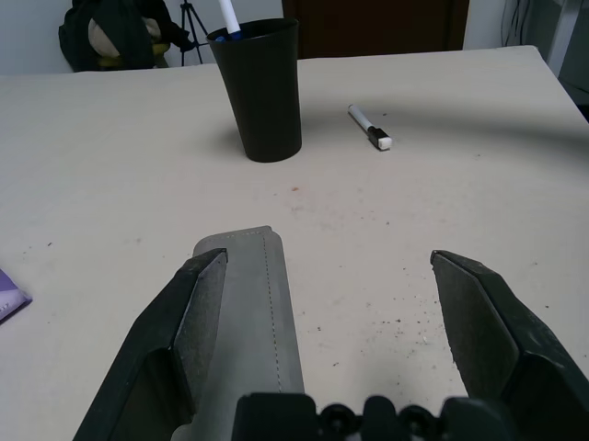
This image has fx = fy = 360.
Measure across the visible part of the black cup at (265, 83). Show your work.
Actual span ≈ 13.3 cm
Opposite edges: (250, 22), (284, 158)
Apparent span = √((284 - 250)² + (158 - 22)²) = 140 px
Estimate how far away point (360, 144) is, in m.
0.359
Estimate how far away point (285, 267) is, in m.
0.240
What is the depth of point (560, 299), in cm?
19.0
